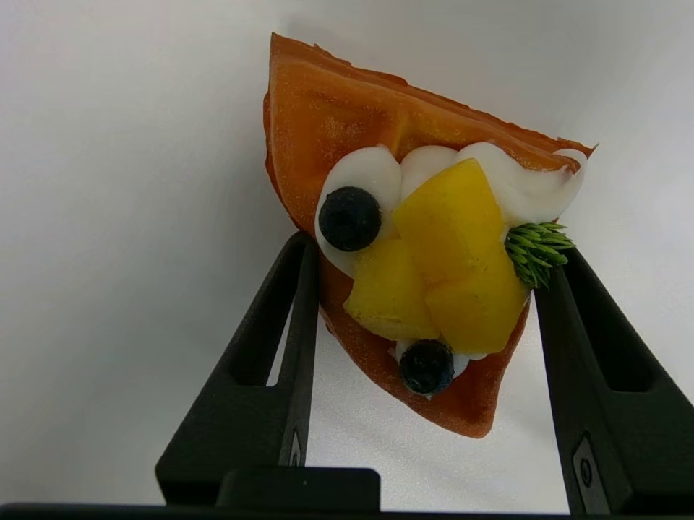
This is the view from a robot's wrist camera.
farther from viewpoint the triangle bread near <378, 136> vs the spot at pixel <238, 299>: The spot at pixel <238, 299>.
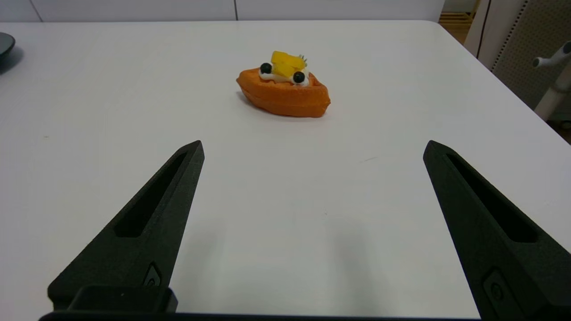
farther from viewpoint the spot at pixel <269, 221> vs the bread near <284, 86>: The bread near <284, 86>.
